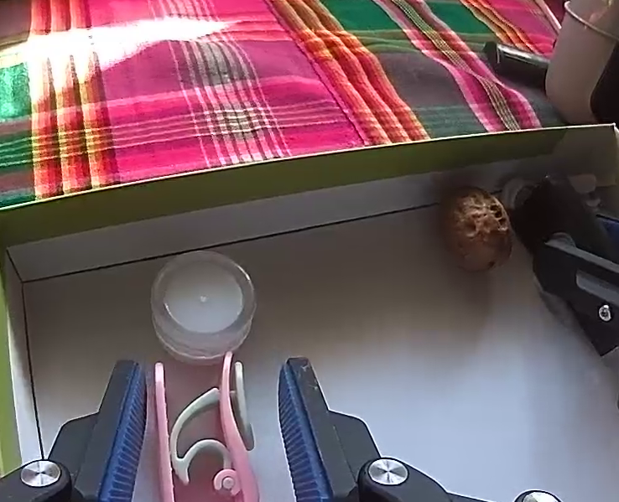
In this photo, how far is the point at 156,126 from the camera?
0.186 m

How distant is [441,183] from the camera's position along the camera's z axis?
17.7 cm

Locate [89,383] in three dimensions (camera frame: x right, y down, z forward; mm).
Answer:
(-58, 36, 127)

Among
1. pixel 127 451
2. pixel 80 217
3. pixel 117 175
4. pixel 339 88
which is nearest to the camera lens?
pixel 127 451

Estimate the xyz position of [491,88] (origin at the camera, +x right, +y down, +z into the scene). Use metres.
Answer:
(0.096, -0.081, 0.246)

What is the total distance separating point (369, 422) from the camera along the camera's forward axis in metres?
0.140

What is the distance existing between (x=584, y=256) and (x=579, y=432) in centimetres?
5.9

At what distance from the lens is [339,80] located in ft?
0.741

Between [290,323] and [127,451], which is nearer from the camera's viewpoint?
[127,451]

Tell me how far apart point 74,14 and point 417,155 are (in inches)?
7.26

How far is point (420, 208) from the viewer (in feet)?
0.607

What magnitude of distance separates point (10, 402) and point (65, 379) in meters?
0.028

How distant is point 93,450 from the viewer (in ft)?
0.262

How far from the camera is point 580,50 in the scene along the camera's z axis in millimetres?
214

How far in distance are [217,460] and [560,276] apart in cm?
12.8

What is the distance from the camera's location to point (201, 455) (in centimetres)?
11.1

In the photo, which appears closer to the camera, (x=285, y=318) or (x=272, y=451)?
(x=272, y=451)
